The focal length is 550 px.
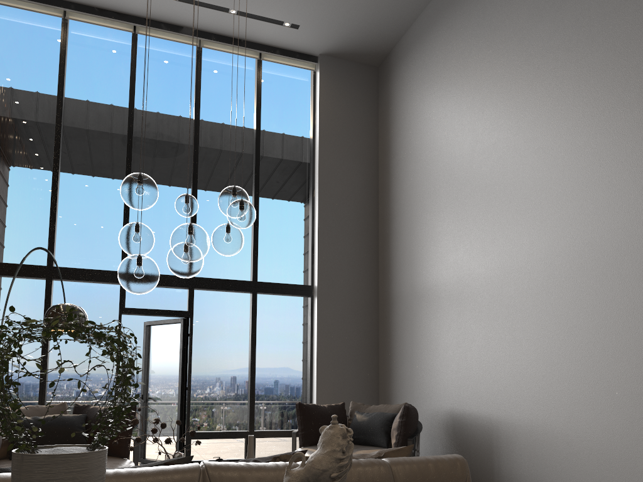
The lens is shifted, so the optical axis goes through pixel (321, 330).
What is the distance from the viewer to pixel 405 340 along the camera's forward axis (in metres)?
7.23

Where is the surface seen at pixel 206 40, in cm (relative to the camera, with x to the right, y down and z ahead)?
(-159, -403, 764)

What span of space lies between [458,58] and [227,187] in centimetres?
404

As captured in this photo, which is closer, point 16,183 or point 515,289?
point 515,289

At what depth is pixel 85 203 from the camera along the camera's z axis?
7065 millimetres

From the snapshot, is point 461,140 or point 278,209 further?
point 278,209

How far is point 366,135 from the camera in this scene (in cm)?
824

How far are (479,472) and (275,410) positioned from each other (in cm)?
305

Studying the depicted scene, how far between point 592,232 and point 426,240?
103 inches

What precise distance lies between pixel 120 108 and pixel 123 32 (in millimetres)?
1068

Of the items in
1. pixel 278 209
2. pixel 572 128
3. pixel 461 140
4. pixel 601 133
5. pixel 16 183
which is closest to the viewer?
pixel 601 133

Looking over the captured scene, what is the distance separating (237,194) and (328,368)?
428 centimetres

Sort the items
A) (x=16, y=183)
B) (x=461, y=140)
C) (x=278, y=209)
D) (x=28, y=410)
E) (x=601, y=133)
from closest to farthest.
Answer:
(x=601, y=133), (x=28, y=410), (x=461, y=140), (x=16, y=183), (x=278, y=209)

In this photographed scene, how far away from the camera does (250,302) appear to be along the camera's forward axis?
25.1 ft

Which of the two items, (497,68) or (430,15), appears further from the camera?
(430,15)

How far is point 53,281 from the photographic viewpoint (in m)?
6.82

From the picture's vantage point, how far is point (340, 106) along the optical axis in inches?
320

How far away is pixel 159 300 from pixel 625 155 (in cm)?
550

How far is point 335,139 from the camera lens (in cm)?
806

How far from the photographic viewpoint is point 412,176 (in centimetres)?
725

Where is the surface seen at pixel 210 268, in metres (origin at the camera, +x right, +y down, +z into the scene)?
(-1.53, -0.84, 7.53)

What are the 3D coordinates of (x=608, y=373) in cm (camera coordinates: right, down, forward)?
(218, 32, 417)

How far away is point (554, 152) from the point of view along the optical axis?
481 centimetres
